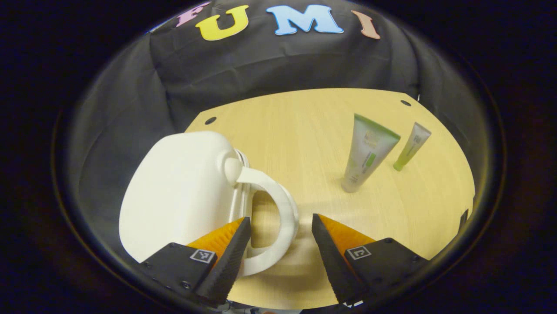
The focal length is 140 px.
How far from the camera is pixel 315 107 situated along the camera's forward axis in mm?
432

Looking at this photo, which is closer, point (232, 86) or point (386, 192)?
point (386, 192)

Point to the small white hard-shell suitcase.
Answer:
[173,196]

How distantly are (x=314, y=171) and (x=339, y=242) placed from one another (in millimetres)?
194

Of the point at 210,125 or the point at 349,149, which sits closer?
the point at 349,149

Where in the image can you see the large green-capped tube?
(367, 152)

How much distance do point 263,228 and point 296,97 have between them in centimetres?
51.4

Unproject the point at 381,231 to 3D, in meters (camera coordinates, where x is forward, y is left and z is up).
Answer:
(0.156, -0.173, -0.141)

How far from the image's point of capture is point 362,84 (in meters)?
0.690

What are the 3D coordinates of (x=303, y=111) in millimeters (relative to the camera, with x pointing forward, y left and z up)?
(425, -78, 172)

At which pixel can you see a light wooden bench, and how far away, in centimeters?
(304, 130), 36.0 centimeters

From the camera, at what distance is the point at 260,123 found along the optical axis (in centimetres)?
42.3

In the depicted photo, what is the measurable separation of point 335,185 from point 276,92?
0.813 meters

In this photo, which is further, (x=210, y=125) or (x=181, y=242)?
(x=210, y=125)

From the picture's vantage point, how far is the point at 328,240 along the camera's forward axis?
8.9cm

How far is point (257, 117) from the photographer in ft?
1.491

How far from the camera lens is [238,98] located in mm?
866

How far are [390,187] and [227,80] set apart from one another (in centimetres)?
103.3

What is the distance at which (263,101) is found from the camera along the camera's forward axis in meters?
0.535

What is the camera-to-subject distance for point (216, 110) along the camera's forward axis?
58.7 cm
